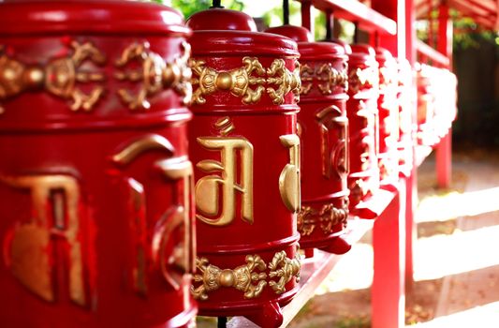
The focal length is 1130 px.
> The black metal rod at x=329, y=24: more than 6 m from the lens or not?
No
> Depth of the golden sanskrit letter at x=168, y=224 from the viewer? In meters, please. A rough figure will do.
It's about 1.44 m away.
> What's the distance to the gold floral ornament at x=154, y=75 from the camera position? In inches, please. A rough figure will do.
Approximately 55 in.
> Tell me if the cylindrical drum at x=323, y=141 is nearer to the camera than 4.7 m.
Yes
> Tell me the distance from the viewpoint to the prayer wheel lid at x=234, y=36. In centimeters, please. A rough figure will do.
It's about 177 cm away.
